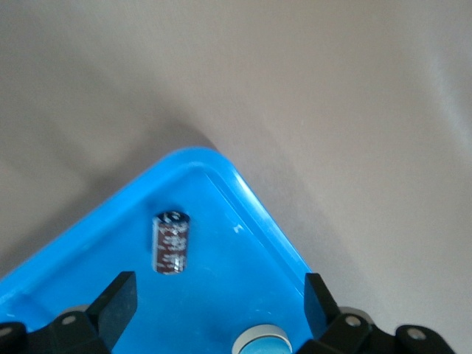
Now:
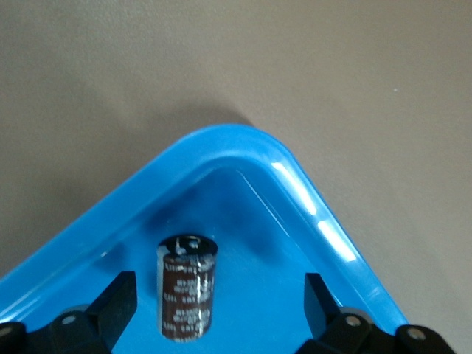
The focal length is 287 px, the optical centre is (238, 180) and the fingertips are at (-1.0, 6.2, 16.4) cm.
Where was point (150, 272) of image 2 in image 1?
[147, 234]
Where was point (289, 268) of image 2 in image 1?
[239, 236]
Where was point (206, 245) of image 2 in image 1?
[182, 217]
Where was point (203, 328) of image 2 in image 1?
[181, 266]
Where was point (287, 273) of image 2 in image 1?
[238, 239]
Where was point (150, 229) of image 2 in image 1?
[147, 207]
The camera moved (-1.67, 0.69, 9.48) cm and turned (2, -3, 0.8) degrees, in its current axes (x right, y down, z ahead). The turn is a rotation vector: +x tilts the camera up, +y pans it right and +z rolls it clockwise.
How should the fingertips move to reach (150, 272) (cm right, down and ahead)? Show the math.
In image 1: (147, 234)
Lens distortion: small
Corrected for the turn = (147, 234) rotated by (-2, 3, -0.8) degrees = (164, 245)
Disparity in y = 245 − 272 = -27 px
Pixels from centre = 245 − 180 = 65 px
Depth = (focal length × move down − pixels from centre × move ahead) ÷ disparity = (287 × 0.69 − 65 × 9.48) ÷ (-27) = (198.03 − 616.2) ÷ (-27) = -418.17 ÷ (-27) = 15.5 cm
Right of the camera = (x − centre x) × depth ÷ focal length = (150 − 238) × 15.5 ÷ 287 = -4.8 cm
Down from the camera = (y − centre y) × depth ÷ focal length = (272 − 180) × 15.5 ÷ 287 = 5.0 cm
From the fingertips = (right, down, depth) − fingertips = (-4.8, 5.0, 15.5) − (-1.0, 6.2, 16.4) = (-3.8, -1.2, -0.9) cm
Is that point where the fingertips would close? maybe
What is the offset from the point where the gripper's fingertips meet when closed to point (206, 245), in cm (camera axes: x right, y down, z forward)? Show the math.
In image 1: (182, 217)
Lens distortion: small
Corrected for the turn = (182, 217) rotated by (-2, 3, -0.8) degrees = (198, 228)
Disparity in y = 228 − 245 = -17 px
Pixels from centre = 228 − 180 = 48 px
Depth = (focal length × move down − pixels from centre × move ahead) ÷ disparity = (287 × 0.69 − 48 × 9.48) ÷ (-17) = (198.03 − 455.04) ÷ (-17) = -257.01 ÷ (-17) = 15.1 cm
Right of the camera = (x − centre x) × depth ÷ focal length = (206 − 238) × 15.1 ÷ 287 = -1.7 cm
Down from the camera = (y − centre y) × depth ÷ focal length = (245 − 180) × 15.1 ÷ 287 = 3.4 cm
From the fingertips = (right, down, depth) − fingertips = (-1.7, 3.4, 15.1) − (-1.0, 6.2, 16.4) = (-0.7, -2.8, -1.3) cm
Is that point where the fingertips would close? no
